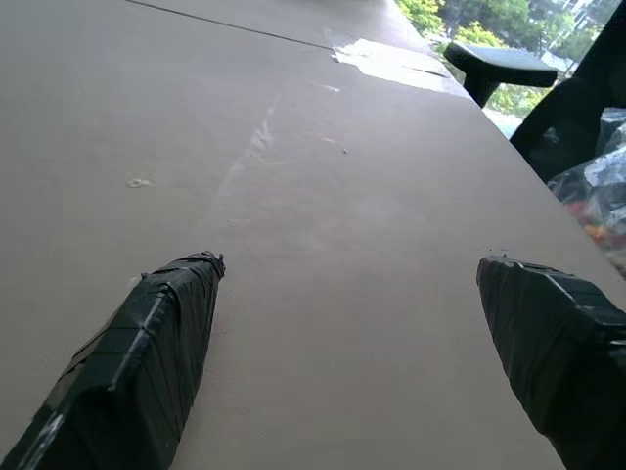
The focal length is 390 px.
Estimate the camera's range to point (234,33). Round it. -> 0.30 m
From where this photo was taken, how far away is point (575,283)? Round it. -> 0.07 m
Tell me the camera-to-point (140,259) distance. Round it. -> 0.13 m
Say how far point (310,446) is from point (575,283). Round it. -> 0.07 m
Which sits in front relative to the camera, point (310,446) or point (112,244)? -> Point (310,446)
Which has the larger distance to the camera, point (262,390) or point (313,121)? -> Point (313,121)
